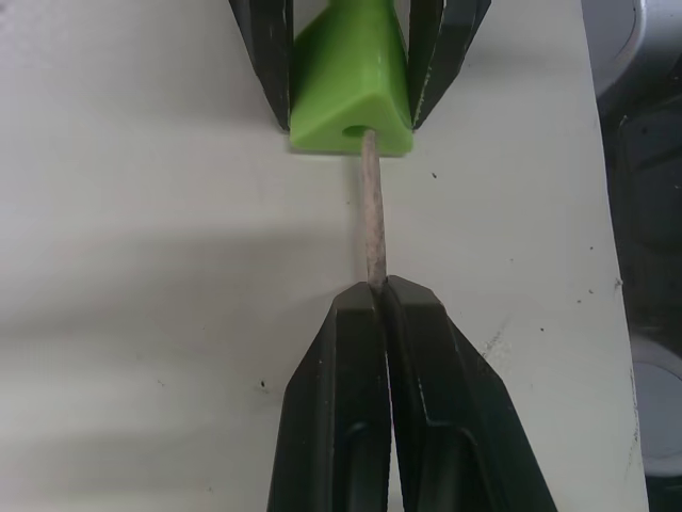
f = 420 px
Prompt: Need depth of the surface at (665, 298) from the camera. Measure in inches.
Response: 10.3 inches

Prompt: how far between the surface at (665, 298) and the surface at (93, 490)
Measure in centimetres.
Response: 31.2 centimetres

